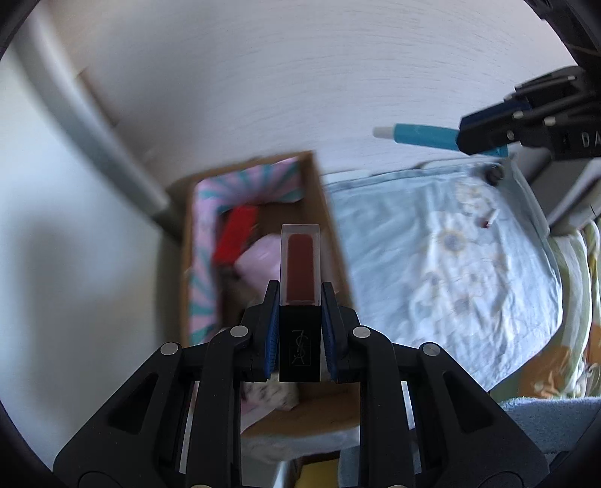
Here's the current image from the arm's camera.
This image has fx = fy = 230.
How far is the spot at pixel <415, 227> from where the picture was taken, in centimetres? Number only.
35.4

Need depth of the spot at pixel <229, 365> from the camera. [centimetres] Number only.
6.0

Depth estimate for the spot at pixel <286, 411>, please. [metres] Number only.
0.246

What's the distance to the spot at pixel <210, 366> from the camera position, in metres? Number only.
0.059

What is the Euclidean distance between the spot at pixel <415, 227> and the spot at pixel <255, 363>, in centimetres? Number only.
36.4

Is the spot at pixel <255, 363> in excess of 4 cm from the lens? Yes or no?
yes

